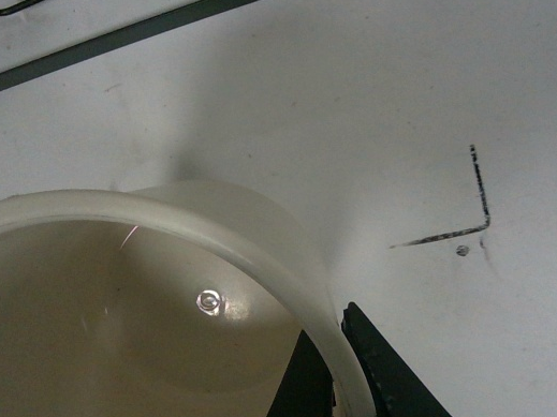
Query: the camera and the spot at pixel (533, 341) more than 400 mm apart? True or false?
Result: False
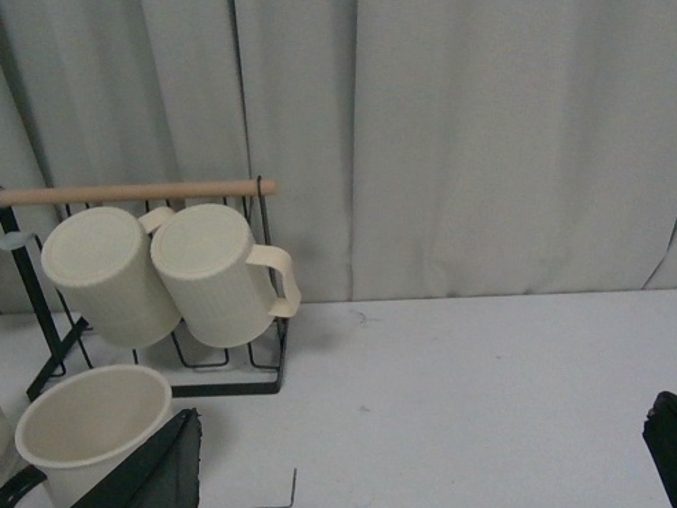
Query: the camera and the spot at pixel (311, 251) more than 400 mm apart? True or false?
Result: True
